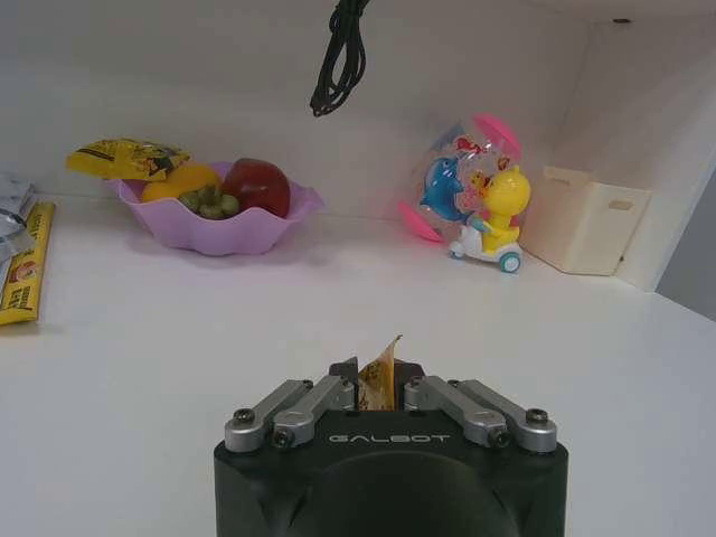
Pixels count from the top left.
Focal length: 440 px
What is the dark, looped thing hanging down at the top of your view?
It is a bundled black cord.
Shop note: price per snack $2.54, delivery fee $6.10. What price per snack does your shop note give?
$2.54
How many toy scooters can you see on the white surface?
Just one.
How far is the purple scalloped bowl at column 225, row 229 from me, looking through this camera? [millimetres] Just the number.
383
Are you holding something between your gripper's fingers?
Yes, you are.
